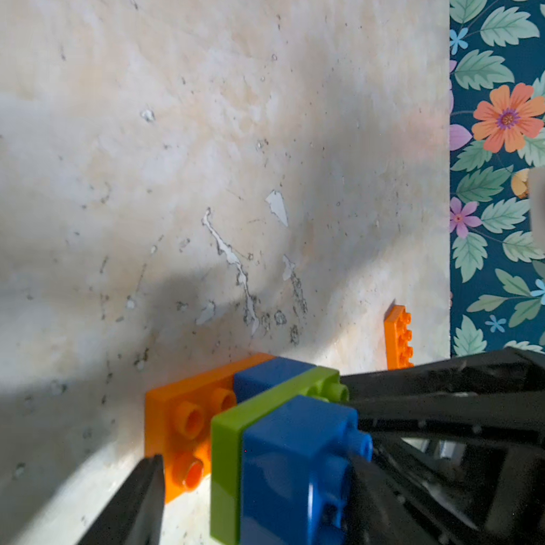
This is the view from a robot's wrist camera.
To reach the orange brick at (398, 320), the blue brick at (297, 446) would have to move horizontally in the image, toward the right.
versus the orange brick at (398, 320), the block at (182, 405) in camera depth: closer
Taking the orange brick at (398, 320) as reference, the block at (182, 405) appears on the left side in the photo.
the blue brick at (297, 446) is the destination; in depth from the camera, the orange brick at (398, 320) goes closer
